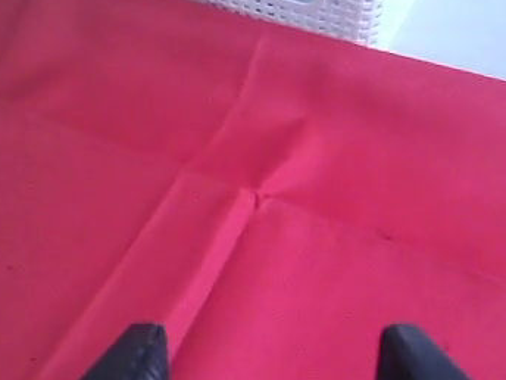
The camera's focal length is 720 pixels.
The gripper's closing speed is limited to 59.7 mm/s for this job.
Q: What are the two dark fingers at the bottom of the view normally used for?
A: They are used to grip and pick up objects.
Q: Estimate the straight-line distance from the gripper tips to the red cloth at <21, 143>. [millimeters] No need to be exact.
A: 359
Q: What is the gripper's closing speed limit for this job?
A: 59.7 mm/s
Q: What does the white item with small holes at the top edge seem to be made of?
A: White plastic
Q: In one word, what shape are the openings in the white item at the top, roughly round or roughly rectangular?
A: Rectangular
